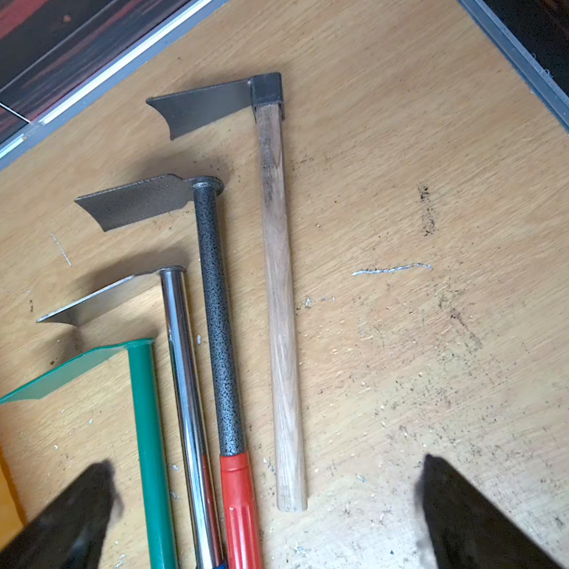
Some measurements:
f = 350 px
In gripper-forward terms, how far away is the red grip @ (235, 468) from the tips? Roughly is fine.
13 centimeters

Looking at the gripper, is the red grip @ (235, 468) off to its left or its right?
left

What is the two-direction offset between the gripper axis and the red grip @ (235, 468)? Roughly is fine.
left 2 centimeters; down 17 centimeters

